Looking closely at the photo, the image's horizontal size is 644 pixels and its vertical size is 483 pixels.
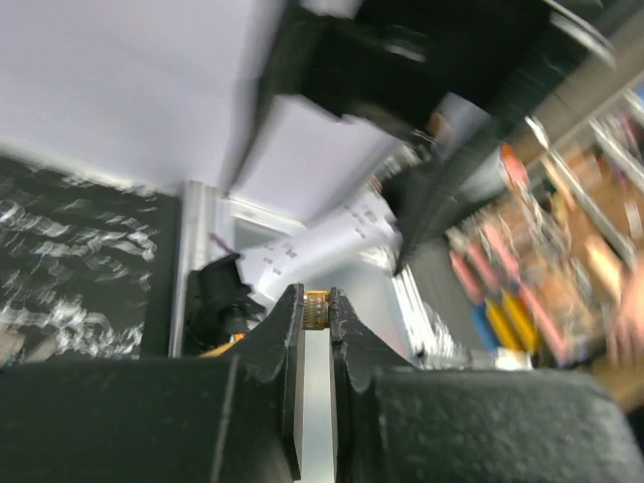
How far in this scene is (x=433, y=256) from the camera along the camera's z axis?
3.07 metres

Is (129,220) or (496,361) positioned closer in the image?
(129,220)

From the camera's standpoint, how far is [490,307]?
112.75 inches

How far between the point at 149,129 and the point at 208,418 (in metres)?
0.71

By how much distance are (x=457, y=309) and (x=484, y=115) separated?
2.80 meters

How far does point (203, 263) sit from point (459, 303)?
253.5 centimetres

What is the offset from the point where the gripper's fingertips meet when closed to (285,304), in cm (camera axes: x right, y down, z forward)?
(-1.0, -0.1, -3.0)

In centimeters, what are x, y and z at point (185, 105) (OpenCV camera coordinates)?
(-22.4, -22.7, 63.3)

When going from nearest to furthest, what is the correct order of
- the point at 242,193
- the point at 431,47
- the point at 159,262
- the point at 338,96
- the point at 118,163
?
the point at 431,47
the point at 338,96
the point at 159,262
the point at 118,163
the point at 242,193

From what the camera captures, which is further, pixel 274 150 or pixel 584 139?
pixel 584 139

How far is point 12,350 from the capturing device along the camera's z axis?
1.377 ft

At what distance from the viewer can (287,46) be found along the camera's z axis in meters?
0.16

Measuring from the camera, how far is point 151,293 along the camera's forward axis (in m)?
0.57

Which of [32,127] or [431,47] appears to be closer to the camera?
[431,47]

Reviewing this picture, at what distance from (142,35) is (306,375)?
0.56 meters

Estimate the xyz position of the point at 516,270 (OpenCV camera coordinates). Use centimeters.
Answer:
(145.5, 18.9, 293.9)

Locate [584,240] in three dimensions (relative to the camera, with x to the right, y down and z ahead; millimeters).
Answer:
(1860, -29, 2772)

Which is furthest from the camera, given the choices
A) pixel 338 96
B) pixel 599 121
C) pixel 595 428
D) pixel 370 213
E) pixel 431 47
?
pixel 599 121

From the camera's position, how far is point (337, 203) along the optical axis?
0.88m

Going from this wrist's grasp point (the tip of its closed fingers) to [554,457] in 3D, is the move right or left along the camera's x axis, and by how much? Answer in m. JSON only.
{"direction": "right", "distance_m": 0.020}

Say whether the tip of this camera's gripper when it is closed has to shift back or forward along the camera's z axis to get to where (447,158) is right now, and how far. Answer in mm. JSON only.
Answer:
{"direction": "forward", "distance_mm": 35}

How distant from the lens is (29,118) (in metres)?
0.60

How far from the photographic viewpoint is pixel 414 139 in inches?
8.69

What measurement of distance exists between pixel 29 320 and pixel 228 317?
0.23 meters

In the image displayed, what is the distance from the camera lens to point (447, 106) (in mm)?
198

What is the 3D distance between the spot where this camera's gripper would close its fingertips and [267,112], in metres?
0.08

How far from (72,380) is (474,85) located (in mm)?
200
